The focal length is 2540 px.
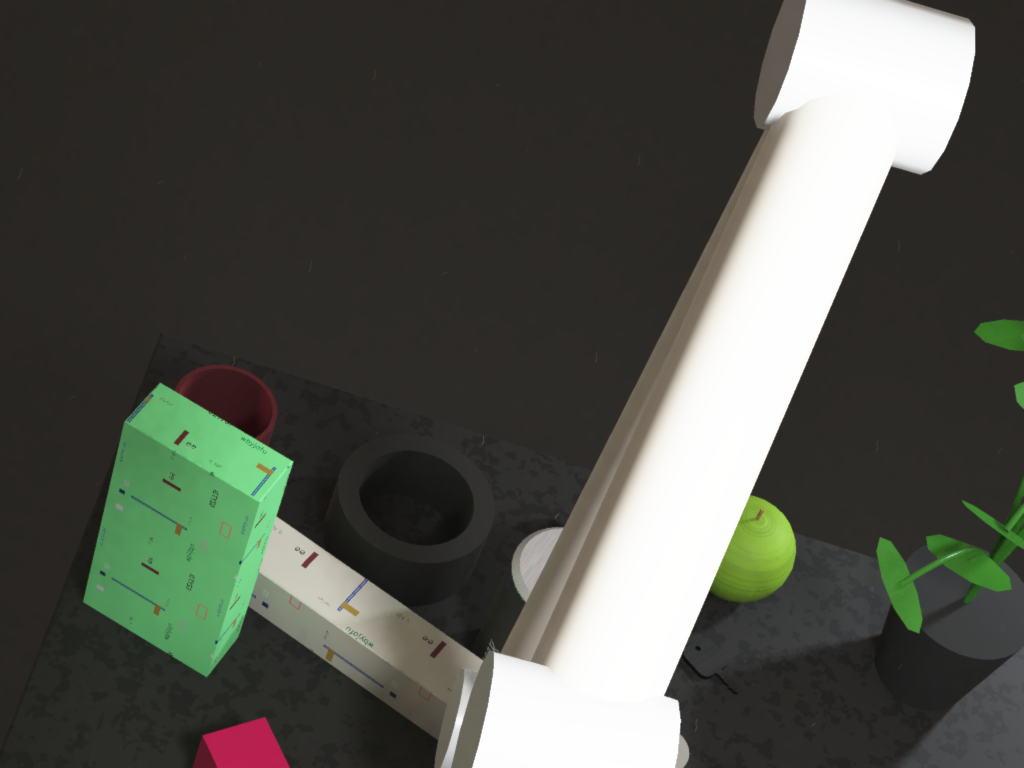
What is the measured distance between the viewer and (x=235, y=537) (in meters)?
1.46

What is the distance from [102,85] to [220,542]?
1.71 meters

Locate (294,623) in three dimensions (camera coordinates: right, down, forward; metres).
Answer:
(-0.136, 0.149, 1.584)

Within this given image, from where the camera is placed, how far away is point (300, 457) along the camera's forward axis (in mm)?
1688

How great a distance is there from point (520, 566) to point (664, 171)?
1.76 metres

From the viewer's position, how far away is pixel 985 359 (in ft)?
10.41

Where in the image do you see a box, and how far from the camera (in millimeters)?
[184, 528], 1474 millimeters

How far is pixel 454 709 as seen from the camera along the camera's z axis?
4.633ft

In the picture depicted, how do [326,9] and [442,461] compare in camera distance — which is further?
[326,9]

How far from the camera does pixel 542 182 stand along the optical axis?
3172mm

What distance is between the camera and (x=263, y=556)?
4.984 ft

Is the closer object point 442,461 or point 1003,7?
point 442,461

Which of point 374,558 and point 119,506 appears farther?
point 374,558

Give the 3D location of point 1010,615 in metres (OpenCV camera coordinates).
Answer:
(0.324, 0.150, 1.648)

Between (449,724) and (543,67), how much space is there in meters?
1.99

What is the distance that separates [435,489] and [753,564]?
0.21 metres

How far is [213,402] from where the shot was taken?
162.6 cm

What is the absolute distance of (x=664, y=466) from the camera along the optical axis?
89.3 centimetres
